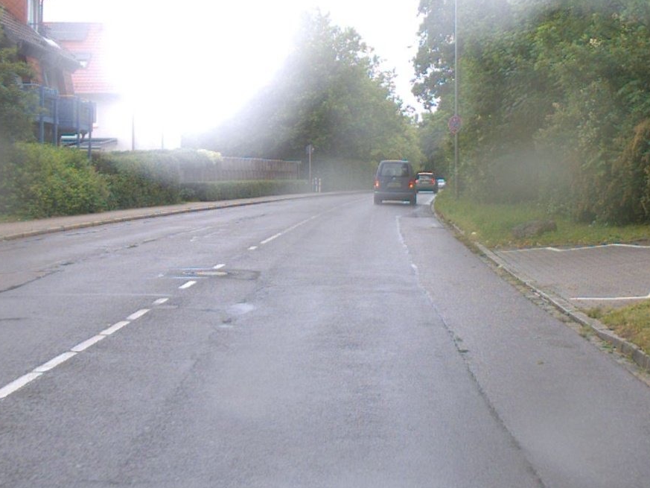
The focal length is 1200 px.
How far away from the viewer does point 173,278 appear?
16.3 metres

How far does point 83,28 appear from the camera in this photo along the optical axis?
72.0 meters

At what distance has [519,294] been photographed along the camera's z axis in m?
14.9

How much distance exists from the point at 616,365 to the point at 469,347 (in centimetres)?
149

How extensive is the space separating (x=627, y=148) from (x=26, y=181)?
18.8m

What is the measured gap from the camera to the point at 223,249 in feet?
71.4

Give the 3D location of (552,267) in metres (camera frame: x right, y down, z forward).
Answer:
(3.51, 0.34, 18.42)

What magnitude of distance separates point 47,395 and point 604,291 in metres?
8.33

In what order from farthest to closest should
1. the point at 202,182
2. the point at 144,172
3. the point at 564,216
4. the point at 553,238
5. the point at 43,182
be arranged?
1. the point at 202,182
2. the point at 144,172
3. the point at 43,182
4. the point at 564,216
5. the point at 553,238

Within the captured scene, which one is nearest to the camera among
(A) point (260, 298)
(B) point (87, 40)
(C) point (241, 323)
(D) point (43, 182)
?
(C) point (241, 323)

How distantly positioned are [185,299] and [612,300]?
4882 millimetres

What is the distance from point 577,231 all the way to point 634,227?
1264mm

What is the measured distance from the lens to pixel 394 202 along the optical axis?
5067cm

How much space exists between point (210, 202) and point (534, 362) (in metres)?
46.4

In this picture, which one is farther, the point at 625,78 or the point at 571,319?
the point at 625,78

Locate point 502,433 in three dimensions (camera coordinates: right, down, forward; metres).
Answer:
(1.03, 1.04, 7.01)

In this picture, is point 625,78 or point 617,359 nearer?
point 617,359

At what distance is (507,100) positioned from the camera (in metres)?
36.0

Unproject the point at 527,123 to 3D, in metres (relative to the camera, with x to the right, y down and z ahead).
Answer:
(5.49, -3.11, 32.29)

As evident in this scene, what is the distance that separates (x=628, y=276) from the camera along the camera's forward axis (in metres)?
16.2

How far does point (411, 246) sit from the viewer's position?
77.7 feet

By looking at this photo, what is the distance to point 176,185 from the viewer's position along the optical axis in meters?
50.3
